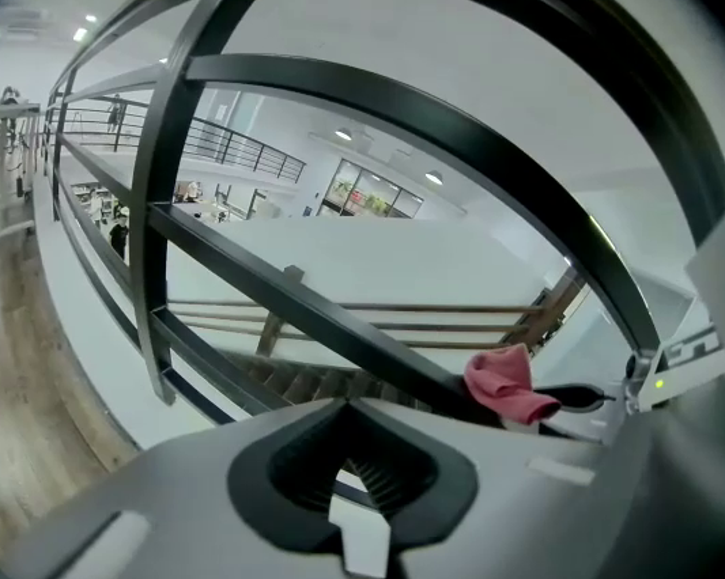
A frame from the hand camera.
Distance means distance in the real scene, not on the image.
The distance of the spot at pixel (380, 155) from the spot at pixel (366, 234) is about 14.9 ft.
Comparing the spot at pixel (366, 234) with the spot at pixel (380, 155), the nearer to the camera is the spot at pixel (366, 234).
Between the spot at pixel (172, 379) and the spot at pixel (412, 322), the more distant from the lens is the spot at pixel (412, 322).
